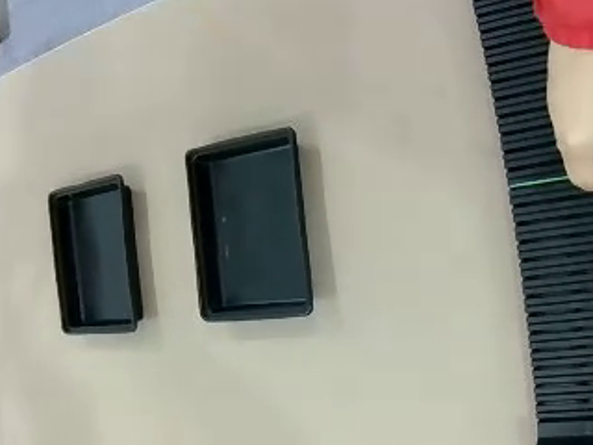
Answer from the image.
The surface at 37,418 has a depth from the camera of 919 millimetres.
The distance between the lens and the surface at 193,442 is 764 millimetres.
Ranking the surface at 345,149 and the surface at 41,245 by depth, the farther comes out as the surface at 41,245.
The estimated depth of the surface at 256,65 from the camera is 711 millimetres.
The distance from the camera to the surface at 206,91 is 747 millimetres.
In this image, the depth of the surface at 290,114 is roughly 692 millimetres.
